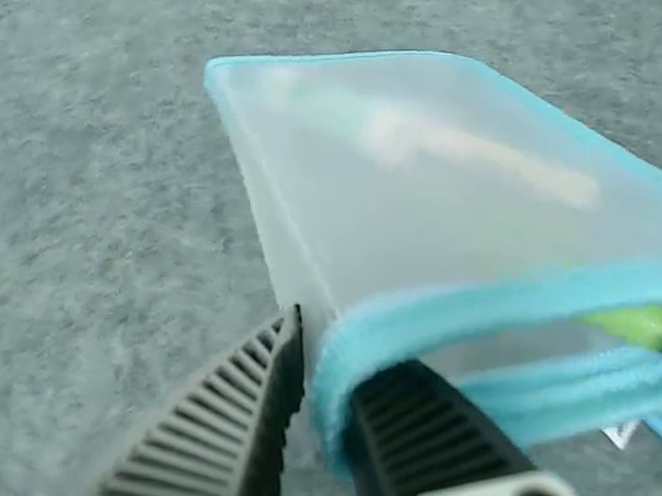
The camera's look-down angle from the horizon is 56°.
